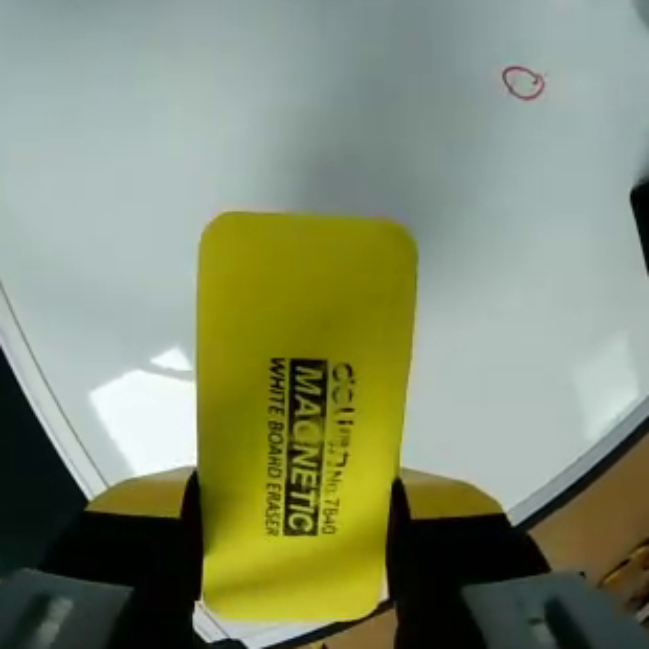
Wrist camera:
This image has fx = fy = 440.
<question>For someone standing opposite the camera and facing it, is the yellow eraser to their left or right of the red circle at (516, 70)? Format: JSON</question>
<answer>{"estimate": "right"}</answer>
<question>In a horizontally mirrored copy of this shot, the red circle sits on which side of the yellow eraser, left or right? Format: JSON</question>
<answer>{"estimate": "left"}</answer>
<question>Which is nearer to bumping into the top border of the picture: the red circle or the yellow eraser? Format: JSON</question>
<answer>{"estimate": "the red circle"}</answer>
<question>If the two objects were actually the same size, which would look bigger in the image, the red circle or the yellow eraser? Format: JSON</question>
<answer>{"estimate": "the yellow eraser"}</answer>
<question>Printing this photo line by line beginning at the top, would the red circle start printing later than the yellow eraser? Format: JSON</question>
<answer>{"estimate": "no"}</answer>
